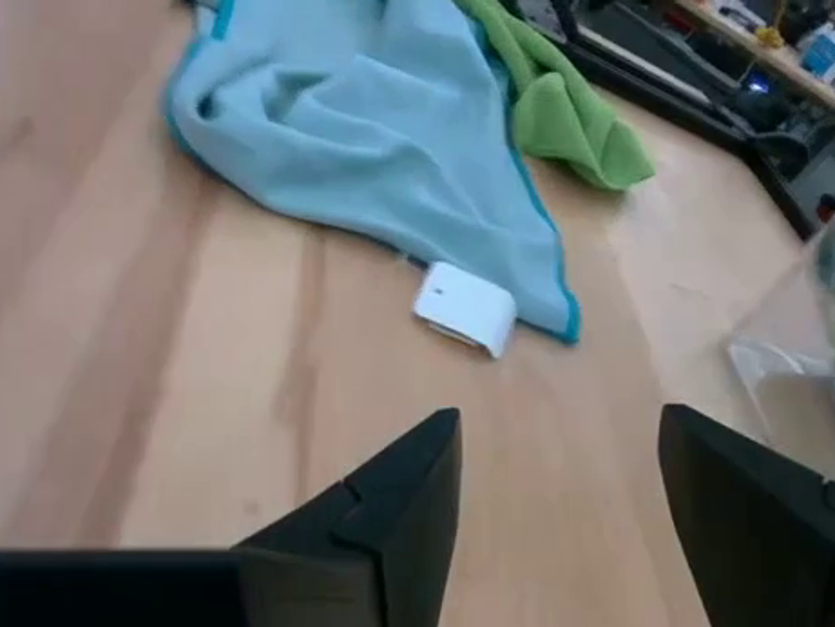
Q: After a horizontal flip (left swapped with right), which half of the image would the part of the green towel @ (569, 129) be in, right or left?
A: left
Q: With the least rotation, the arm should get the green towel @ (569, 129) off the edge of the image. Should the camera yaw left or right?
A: left
